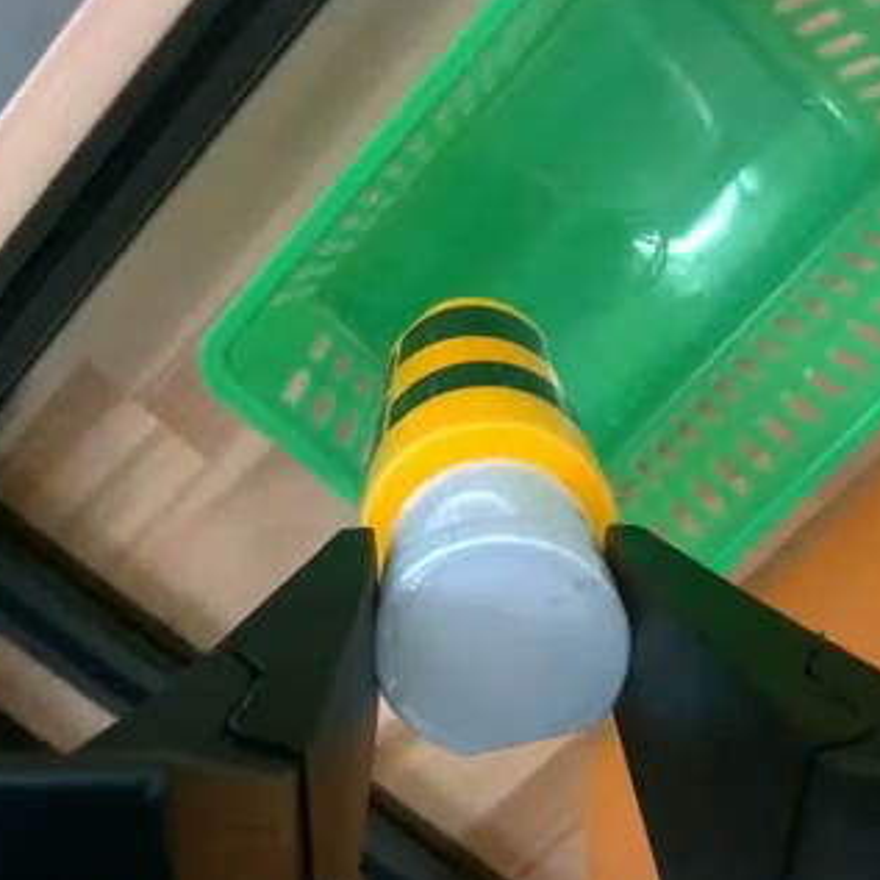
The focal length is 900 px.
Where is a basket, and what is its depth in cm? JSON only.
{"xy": [756, 145], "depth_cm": 21.7}
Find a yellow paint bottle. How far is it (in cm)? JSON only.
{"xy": [487, 506], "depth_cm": 9.4}
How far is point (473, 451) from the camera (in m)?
0.11
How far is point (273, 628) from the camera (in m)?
0.08
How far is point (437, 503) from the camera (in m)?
0.10
